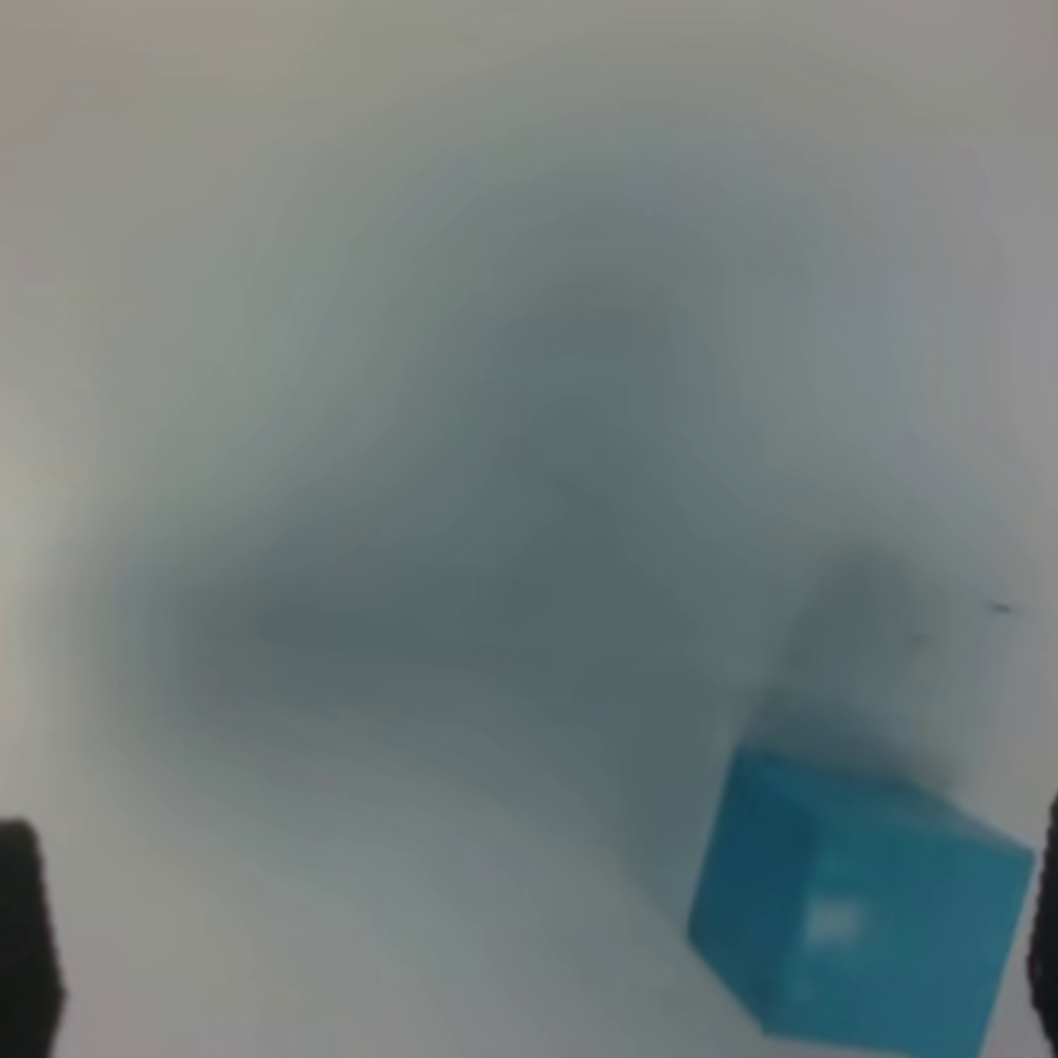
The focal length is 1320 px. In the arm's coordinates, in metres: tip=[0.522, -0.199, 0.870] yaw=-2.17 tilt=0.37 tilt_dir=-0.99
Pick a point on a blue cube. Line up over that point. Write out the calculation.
Blue cube: pixel (856, 922)
Spot straight below the gripper: (403, 679)
Gap right in the picture ≈ 0.069 m
Gap up in the picture ≈ -0.035 m
Picture right, in the arm's axes = (cos(yaw), sin(yaw)) = (cos(-2.17), sin(-2.17)) = (-0.564, -0.826)
Picture up, in the arm's axes = (-sin(yaw), cos(yaw)) = (0.826, -0.564)
Move = gap right × picture right + gap up × picture up = 0.069 × (-0.564, -0.826) + (-0.035) × (0.826, -0.564) = (-0.068, -0.037) m
New position = tip + move = (0.522, -0.199) + (-0.068, -0.037) = (0.454, -0.236) m
Length of the move = √((-0.068)² + (-0.037)²) = 0.077 m
Lined up before moving (within 0.02 m)? 0.077 ≥ 0.02, so no
